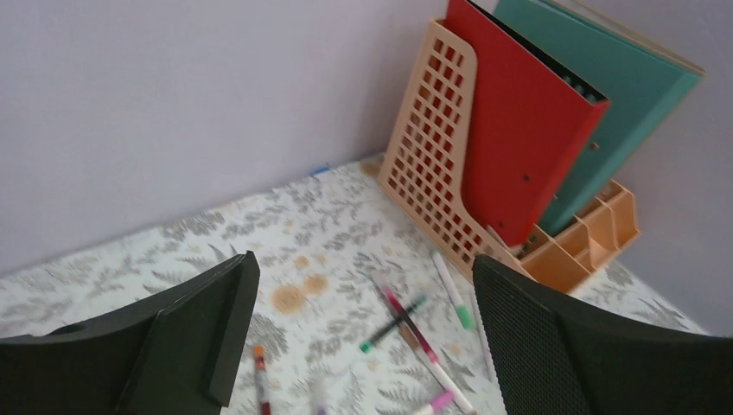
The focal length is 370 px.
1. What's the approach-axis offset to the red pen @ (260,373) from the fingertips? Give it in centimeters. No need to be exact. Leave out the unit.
4
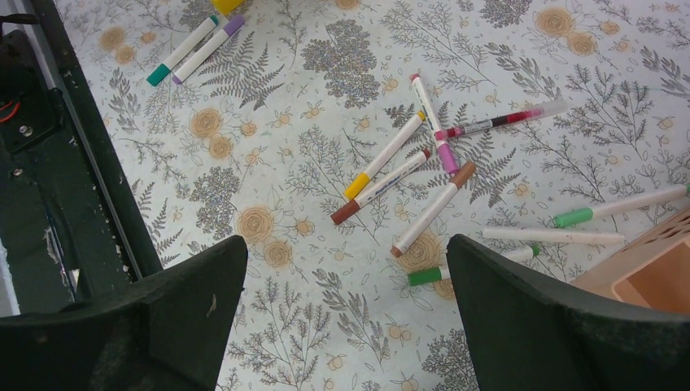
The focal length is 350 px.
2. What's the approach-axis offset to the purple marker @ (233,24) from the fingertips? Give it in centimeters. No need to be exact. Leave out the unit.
39
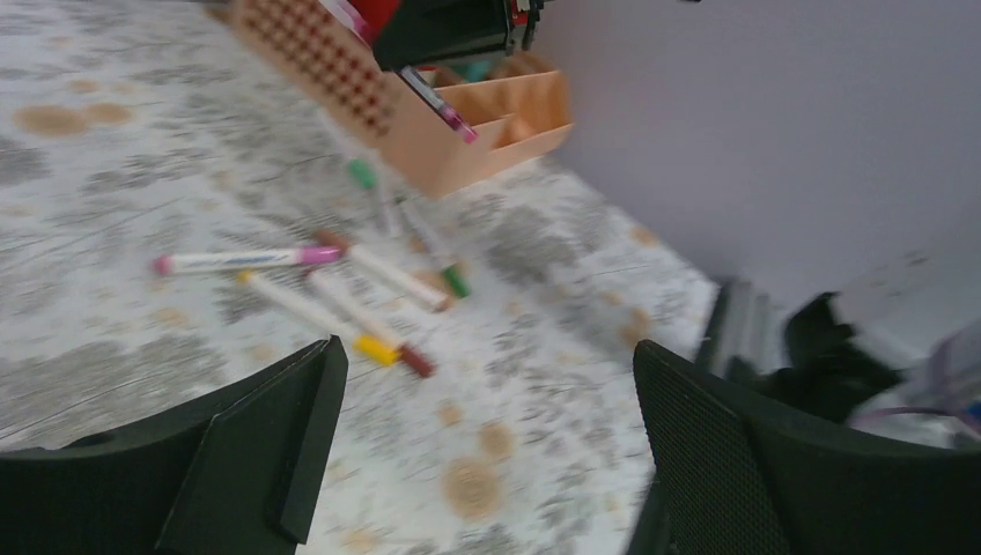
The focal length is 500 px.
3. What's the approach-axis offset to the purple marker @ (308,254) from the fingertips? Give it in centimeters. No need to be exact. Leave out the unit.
18
